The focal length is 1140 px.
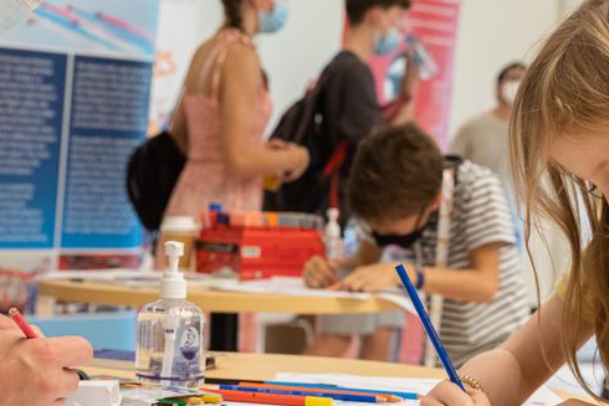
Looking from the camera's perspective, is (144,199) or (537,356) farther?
(144,199)

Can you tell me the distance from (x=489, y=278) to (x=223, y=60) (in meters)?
1.17

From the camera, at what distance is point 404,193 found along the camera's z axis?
279 centimetres

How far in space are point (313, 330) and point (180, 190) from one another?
0.63 m

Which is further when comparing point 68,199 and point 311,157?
point 68,199

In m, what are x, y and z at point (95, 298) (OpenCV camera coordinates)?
(-0.46, 0.21, 2.49)

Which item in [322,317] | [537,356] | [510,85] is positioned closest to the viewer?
[537,356]

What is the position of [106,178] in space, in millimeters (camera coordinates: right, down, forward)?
(-857, -107, 4899)

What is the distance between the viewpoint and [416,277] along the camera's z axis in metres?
2.59

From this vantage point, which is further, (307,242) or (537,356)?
(307,242)

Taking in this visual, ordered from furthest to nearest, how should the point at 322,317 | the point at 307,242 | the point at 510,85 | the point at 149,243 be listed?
the point at 510,85 > the point at 149,243 > the point at 322,317 > the point at 307,242

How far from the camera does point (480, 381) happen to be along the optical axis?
1.33 metres

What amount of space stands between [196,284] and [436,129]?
4084mm

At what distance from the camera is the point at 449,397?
1.13 meters

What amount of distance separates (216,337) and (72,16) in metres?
2.38

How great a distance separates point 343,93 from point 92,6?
151 cm

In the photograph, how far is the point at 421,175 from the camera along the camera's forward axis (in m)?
2.77

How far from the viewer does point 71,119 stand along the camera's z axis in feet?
15.7

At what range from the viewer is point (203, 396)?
1308 mm

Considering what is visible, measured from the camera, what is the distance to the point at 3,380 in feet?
3.28

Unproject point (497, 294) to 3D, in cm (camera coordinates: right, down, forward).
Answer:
(48, 23, 294)

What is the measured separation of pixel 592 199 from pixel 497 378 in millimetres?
247

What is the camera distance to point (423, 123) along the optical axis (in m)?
6.45
